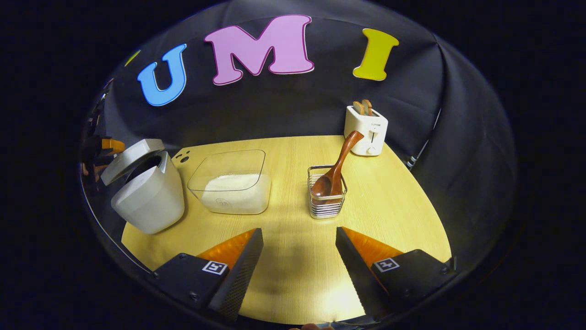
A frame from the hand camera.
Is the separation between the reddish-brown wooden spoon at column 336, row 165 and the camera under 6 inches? No.
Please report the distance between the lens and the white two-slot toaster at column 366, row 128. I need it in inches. 17.1 inches.
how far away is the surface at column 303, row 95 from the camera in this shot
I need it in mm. 503 millimeters.
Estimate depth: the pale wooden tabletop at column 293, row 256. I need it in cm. 26.6 centimeters.
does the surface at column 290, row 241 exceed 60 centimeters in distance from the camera No.
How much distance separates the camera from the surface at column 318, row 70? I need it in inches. 16.0 inches.
